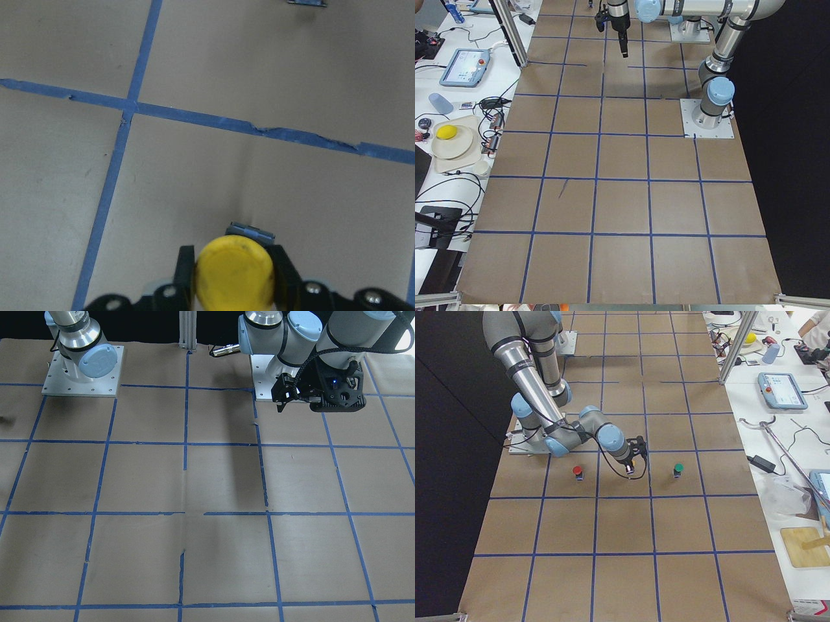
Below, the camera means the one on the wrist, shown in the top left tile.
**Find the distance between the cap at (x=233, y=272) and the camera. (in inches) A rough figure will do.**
6

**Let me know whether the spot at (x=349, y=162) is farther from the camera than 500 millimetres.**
no

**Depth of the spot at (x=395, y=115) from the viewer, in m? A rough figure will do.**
0.22

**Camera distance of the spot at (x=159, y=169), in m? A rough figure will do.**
0.25

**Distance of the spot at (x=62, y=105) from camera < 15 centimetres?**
no

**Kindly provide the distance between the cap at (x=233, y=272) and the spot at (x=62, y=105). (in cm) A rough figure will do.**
22

